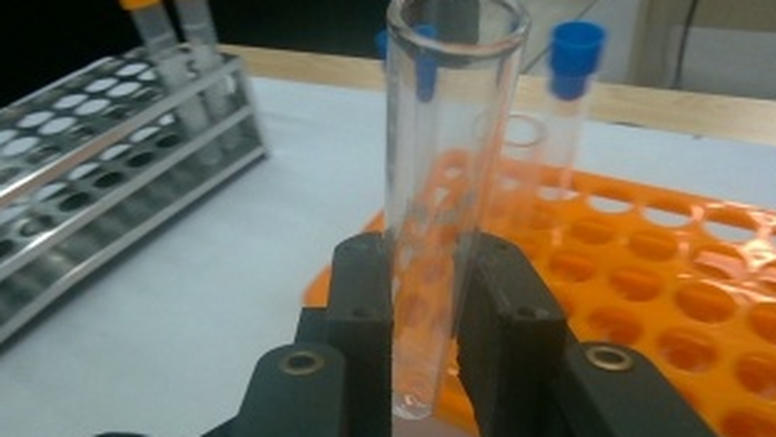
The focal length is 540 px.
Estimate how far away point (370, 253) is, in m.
0.095
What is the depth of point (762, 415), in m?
0.150
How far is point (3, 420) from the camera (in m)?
0.250
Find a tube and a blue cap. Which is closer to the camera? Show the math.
Tube: at (452, 11), depth ≈ 6.8 cm
Blue cap: at (577, 43), depth ≈ 16.4 cm
Comparison: 6.8 < 16.4
Closer: tube
